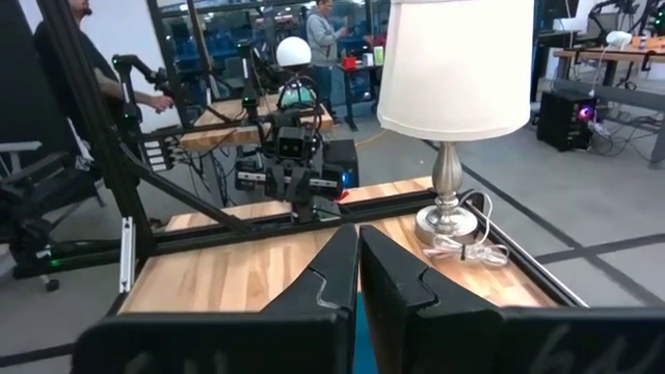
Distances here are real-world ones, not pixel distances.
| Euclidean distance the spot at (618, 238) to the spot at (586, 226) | 0.6 ft |
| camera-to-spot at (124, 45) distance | 8.9 ft |
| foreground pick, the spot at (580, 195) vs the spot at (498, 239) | the spot at (498, 239) |
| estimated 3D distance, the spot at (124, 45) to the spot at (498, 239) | 10.2 ft |
